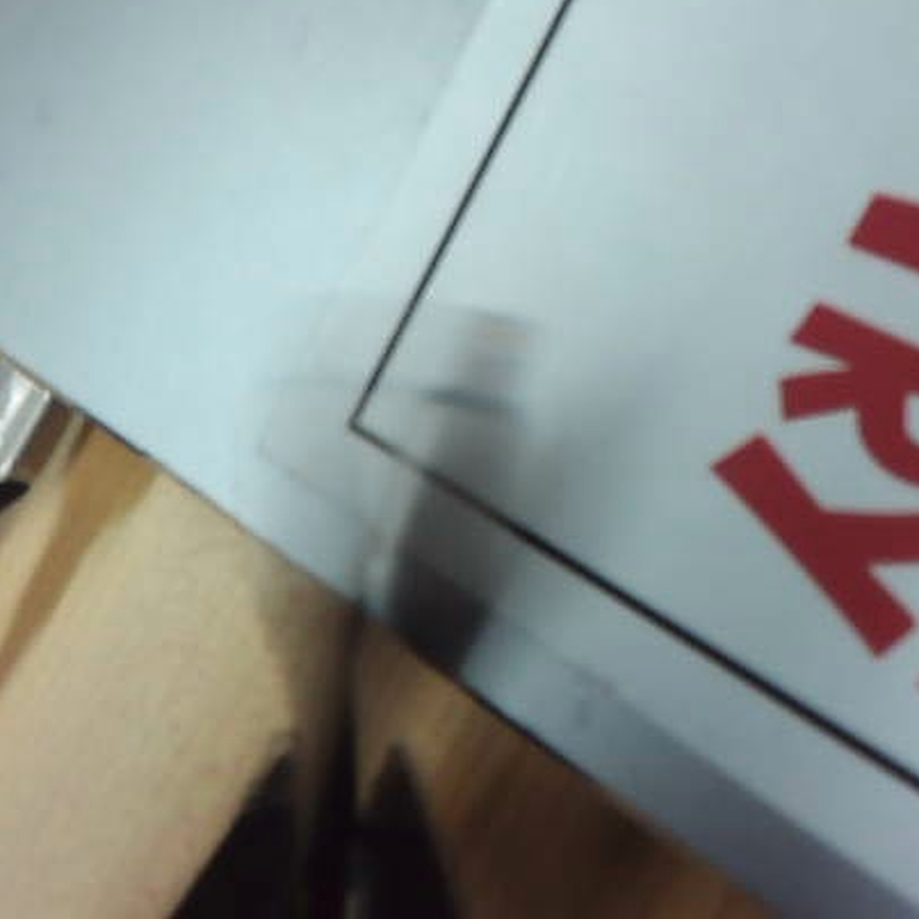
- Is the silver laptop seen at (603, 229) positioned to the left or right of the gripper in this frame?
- right
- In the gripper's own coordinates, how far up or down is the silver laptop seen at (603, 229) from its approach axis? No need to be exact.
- up: 46 mm
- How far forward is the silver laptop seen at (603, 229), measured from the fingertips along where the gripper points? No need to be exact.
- roughly 23 mm
